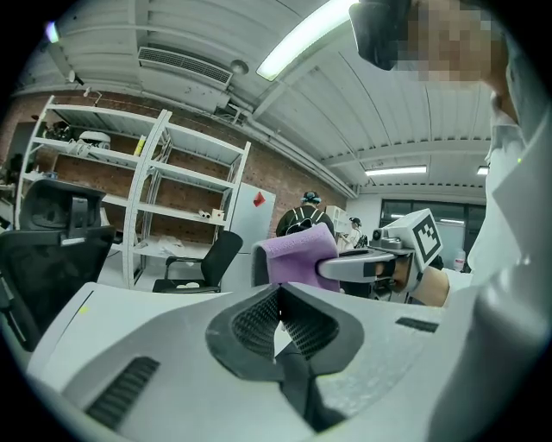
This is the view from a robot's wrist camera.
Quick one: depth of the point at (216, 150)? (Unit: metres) 1.463 m.
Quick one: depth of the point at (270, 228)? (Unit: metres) 2.606 m.
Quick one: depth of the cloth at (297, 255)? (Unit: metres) 0.160 m.
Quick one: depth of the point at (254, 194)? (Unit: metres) 1.642 m.
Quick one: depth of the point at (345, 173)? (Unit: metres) 3.472 m.
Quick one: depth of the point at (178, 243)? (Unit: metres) 1.348 m.
